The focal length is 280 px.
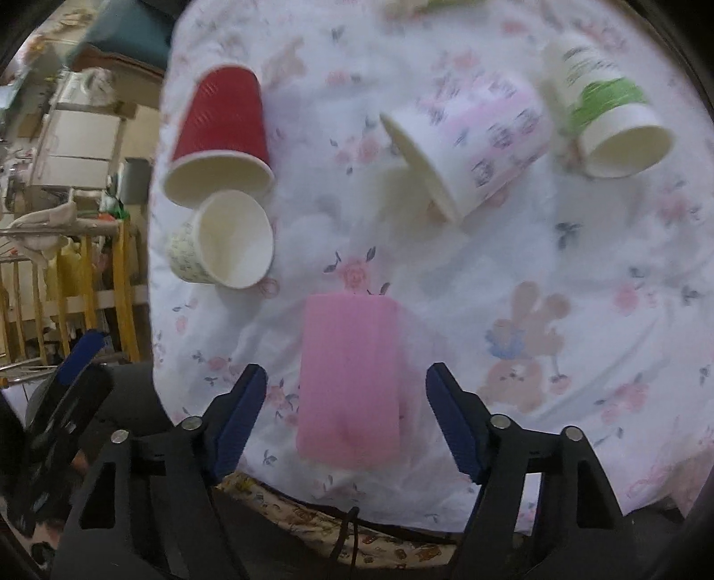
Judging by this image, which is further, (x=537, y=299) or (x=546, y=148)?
(x=537, y=299)

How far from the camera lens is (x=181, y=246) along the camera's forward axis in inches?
6.63

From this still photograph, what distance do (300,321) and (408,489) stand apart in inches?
5.85

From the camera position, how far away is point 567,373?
0.120 metres

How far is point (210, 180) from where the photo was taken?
0.169m

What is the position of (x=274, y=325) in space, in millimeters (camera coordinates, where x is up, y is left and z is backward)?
(-22, 56, -208)

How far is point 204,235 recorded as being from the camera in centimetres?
15.5

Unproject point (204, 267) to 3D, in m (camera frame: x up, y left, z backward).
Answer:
(0.019, 0.090, -0.158)

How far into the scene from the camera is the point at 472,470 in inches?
2.47

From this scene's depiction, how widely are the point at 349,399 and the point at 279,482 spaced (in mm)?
152

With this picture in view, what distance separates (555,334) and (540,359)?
0.018 m

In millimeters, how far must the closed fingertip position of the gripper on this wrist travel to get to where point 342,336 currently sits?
22

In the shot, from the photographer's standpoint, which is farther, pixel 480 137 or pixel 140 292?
pixel 140 292

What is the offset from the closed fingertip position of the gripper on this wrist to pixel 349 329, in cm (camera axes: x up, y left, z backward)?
(1.9, -0.1, -1.5)

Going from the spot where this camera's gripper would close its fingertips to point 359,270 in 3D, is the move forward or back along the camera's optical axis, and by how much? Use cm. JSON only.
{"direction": "forward", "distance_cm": 5.2}

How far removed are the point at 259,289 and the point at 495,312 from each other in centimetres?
17.2

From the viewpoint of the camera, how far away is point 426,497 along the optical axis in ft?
0.496

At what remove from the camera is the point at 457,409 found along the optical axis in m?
0.081

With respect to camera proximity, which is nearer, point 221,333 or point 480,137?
point 480,137

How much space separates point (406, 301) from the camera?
0.169m

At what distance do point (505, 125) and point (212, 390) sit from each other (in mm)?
304

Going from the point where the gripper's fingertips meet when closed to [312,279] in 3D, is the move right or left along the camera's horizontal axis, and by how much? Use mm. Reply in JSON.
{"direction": "left", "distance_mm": 25}

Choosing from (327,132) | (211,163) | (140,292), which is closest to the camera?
(211,163)

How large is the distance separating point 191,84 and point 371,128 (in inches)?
10.88

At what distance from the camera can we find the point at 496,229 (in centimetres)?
14.0

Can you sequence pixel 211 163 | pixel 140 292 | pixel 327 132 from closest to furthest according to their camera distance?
pixel 211 163 → pixel 327 132 → pixel 140 292

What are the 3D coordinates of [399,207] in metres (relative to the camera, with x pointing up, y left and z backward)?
(0.056, -0.034, -0.165)
